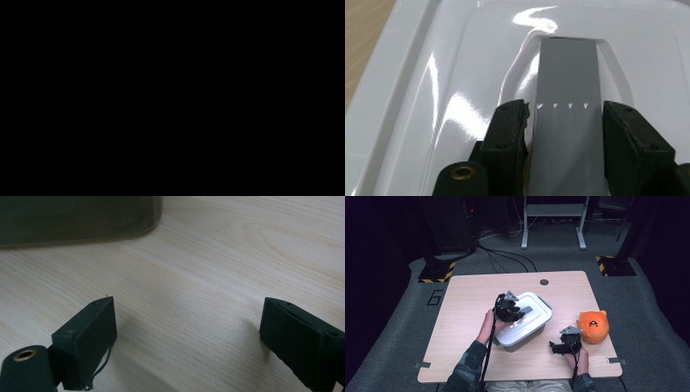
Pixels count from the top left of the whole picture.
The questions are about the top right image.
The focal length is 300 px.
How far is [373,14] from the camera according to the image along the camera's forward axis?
0.334 metres

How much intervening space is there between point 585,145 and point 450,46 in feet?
0.403

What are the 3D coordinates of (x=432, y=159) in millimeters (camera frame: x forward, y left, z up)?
(160, 44, -33)

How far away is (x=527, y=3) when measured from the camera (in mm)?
210

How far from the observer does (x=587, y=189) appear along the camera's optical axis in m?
0.094

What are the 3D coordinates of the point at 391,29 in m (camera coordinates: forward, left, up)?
(0.192, 0.078, 0.042)

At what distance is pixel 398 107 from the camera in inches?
6.84

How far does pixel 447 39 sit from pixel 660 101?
0.451 ft

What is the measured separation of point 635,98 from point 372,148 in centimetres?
14.2

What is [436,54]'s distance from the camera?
193 millimetres

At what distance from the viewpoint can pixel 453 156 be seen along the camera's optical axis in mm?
160

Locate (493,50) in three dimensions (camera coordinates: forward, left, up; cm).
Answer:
(19.3, 1.5, 3.0)

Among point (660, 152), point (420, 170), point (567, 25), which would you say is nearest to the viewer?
point (660, 152)

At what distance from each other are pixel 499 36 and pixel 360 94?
0.087 meters

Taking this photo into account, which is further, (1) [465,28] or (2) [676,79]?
(1) [465,28]

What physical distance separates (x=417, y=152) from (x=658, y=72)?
14.8 cm

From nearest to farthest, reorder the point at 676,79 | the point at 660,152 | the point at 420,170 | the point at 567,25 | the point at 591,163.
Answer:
the point at 660,152 < the point at 591,163 < the point at 420,170 < the point at 676,79 < the point at 567,25

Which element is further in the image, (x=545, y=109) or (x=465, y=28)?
(x=465, y=28)

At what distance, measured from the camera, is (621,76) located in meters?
0.178

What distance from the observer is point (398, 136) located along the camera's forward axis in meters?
0.168

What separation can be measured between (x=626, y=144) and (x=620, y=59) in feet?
0.373

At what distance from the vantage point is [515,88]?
17.7cm
